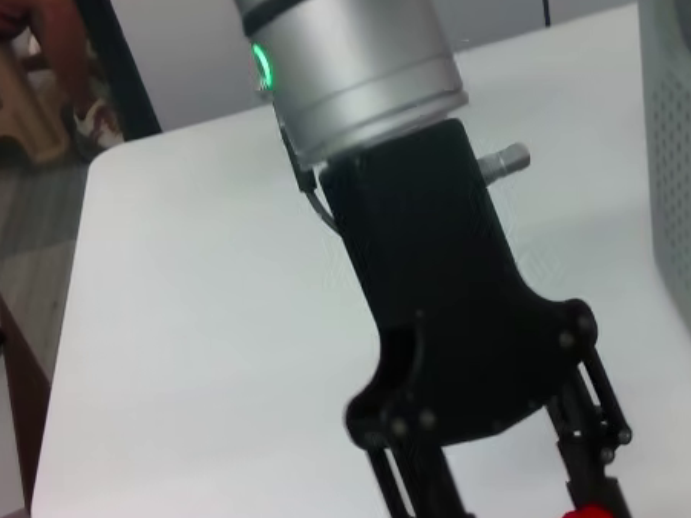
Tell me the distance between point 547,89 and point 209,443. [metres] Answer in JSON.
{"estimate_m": 0.380}
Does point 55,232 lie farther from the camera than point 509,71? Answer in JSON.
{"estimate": true}
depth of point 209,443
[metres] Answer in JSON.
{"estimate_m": 0.494}
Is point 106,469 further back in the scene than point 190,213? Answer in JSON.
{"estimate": false}
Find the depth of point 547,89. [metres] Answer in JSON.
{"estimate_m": 0.701}
